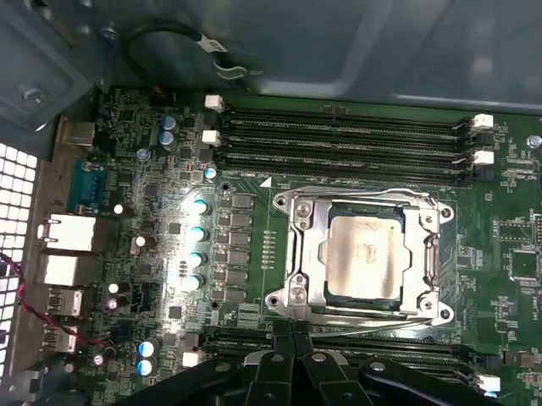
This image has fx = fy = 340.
- Need depth of the cpu cover located at <306, 245> from the camera. (in cm) Leave out the unit.
= 18.4
- Quick one: depth of pixel <240, 67>? (in cm) Leave out the unit.
= 17.8
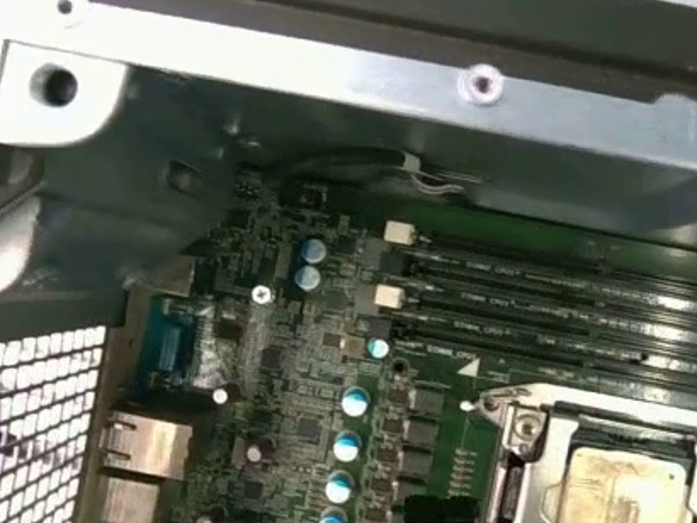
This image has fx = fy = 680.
- Need depth of pixel <284, 124> from the camera. (in cm) Leave out the unit.
= 15.7
- Quick one: depth of pixel <500, 277>? (in cm) Leave out the unit.
= 22.3
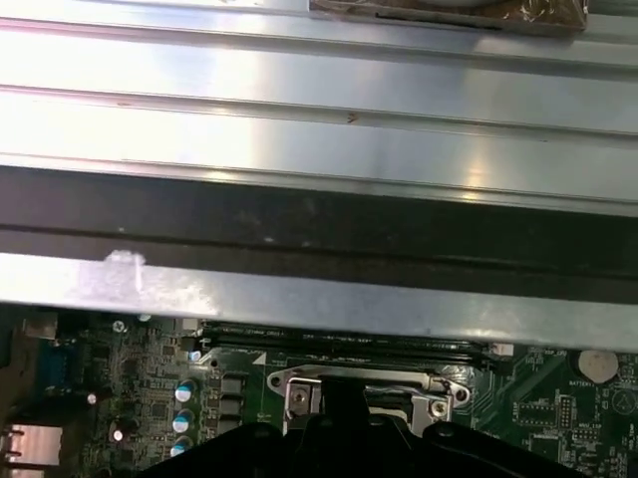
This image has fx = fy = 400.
- Need depth of pixel <608, 134> from the camera. (in cm) Leave out the unit.
= 23.4
- Quick one: depth of the cover located at <407, 377>? (in cm) Leave out the unit.
= 19.9
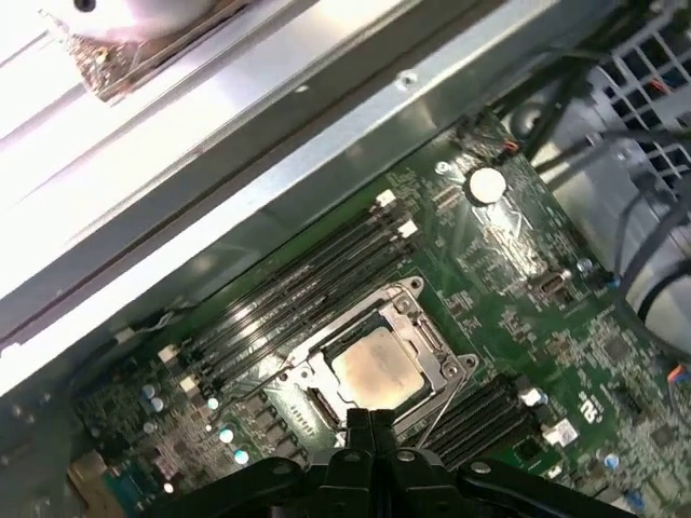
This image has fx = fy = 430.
- Need depth of the cpu located at <376, 369> from the camera. (in cm) Leave out the unit.
= 24.2
- Quick one: depth of pixel <136, 137>? (in cm) Leave out the unit.
= 27.5
